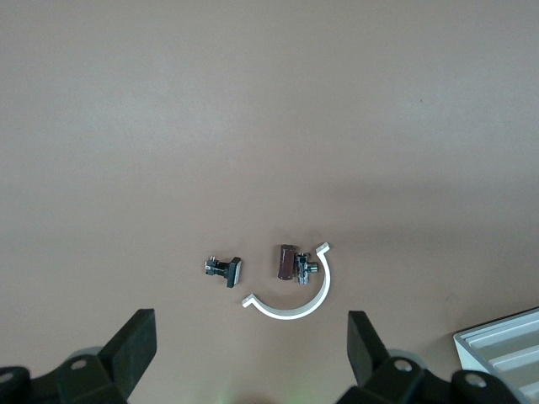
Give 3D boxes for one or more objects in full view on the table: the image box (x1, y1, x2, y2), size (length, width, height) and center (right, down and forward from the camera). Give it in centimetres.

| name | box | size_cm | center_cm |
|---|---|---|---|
| dark brown cylinder | [278, 245, 296, 280] | [6.1, 2.7, 2.4] | [3.2, 11.0, 61.0] |
| black metal fitting | [205, 257, 242, 288] | [6.3, 5.0, 2.6] | [-8.5, 13.0, 61.2] |
| black metal fitting | [296, 253, 318, 285] | [5.9, 3.8, 1.9] | [7.0, 12.3, 61.5] |
| white curved plastic part | [242, 242, 330, 320] | [19.4, 9.6, 2.1] | [5.4, 16.9, 62.2] |

